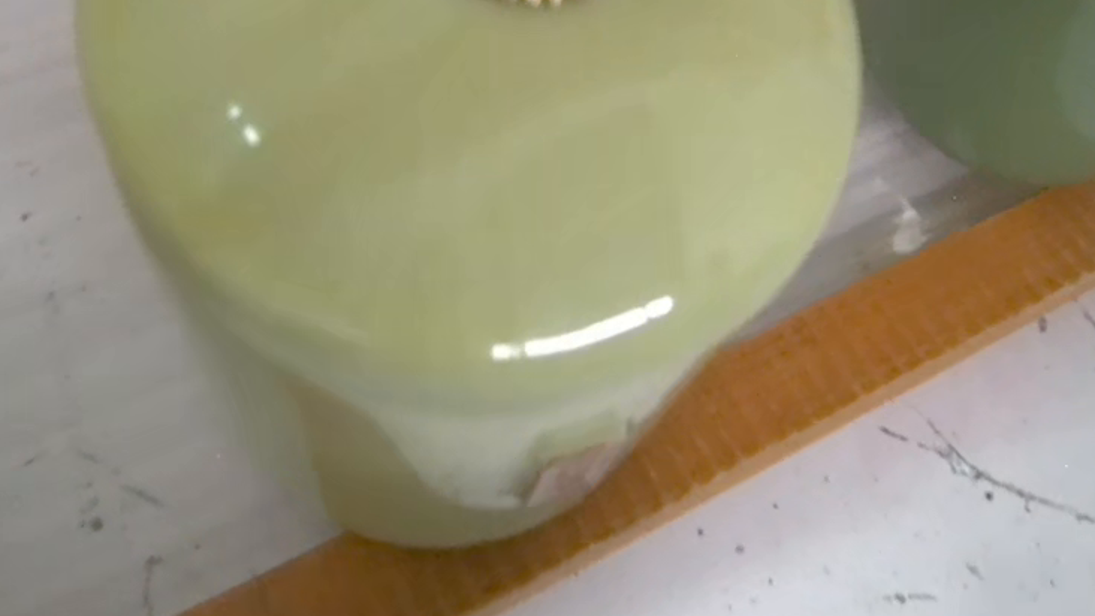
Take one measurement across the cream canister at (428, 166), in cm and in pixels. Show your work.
True span: about 7.1 cm
Endpoints: (151, 248), (856, 40)
Span in the image = sqrt((856 - 151)^2 + (248 - 40)^2) = 735 px
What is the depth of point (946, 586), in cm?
19.8
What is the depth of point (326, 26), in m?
0.088
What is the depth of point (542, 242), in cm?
8.7
